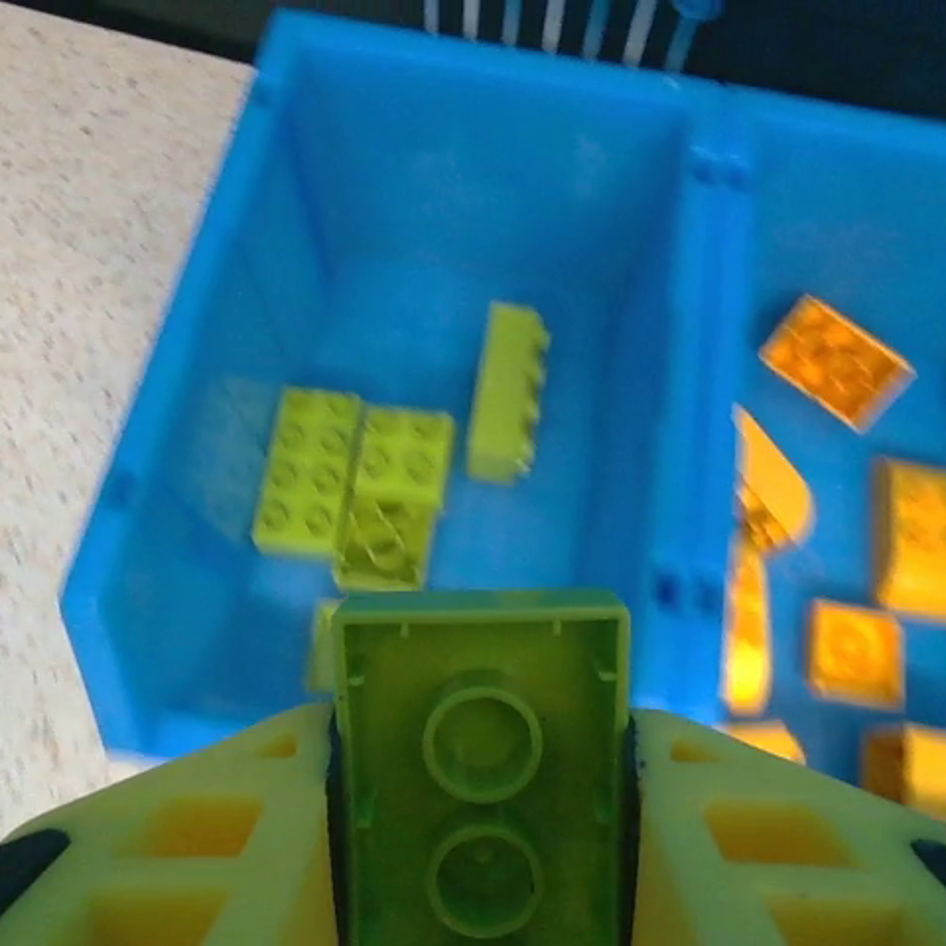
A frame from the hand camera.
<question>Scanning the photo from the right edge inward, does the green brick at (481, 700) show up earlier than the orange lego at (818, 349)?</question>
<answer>no</answer>
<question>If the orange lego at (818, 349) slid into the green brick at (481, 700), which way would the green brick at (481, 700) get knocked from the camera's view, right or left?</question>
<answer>left</answer>
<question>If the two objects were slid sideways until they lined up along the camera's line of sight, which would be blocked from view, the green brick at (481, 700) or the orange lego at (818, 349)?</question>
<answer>the orange lego</answer>
